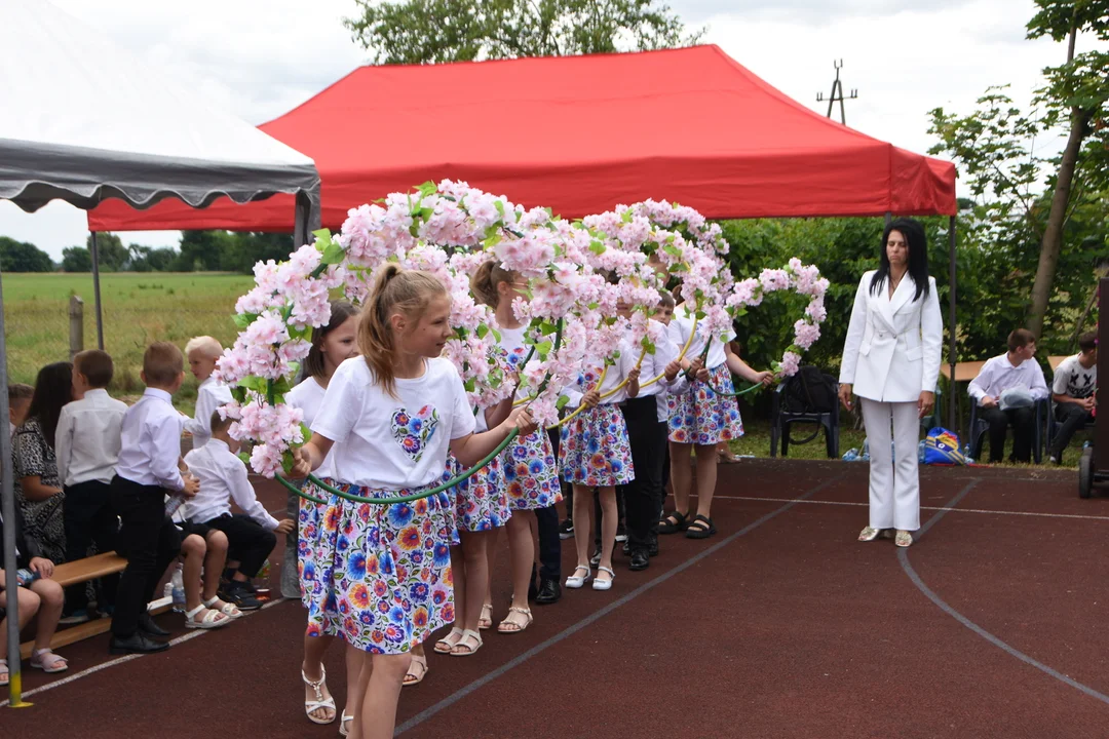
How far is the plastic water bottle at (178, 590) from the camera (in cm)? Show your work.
Edge pixels: (179, 563), (184, 612)
Actual size ~ 26.1 cm
Apparent size = sqrt((184 - 179)**2 + (612 - 563)**2) = 49 px
Focal length ~ 1150 px
Distance = focal length * actual size / apparent size = 1150 * 26.1 / 49 = 612.6 cm
